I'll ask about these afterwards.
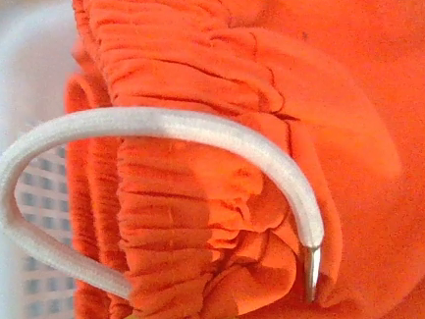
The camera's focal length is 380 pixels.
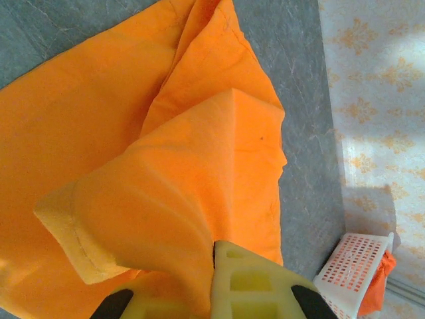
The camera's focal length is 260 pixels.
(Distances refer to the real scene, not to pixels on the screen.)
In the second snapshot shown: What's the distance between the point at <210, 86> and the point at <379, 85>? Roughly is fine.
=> 36 cm
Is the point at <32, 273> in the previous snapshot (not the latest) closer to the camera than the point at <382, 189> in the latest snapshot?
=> yes
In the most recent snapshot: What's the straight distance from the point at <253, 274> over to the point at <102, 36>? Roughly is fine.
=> 18 cm
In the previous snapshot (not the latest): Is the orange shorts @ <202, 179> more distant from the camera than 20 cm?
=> no
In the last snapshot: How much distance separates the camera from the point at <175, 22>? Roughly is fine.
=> 22 cm
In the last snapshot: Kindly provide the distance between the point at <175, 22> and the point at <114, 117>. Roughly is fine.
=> 10 cm
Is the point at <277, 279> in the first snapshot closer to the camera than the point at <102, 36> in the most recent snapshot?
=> yes
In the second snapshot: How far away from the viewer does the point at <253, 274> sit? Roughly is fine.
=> 7 cm
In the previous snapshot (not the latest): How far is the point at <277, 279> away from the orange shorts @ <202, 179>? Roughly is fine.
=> 3 cm
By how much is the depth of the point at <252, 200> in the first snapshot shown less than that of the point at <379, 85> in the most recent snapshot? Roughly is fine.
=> 37 cm
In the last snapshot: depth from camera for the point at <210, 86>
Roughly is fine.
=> 24 cm
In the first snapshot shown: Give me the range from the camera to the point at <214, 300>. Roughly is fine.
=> 8 cm
